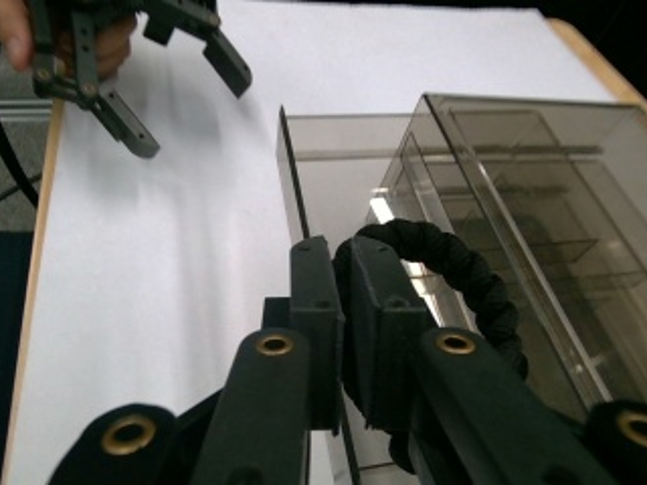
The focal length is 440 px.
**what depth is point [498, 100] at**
22.3 cm.

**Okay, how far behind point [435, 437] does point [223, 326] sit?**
16.4 cm.

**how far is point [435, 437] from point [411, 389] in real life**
0.9 cm.

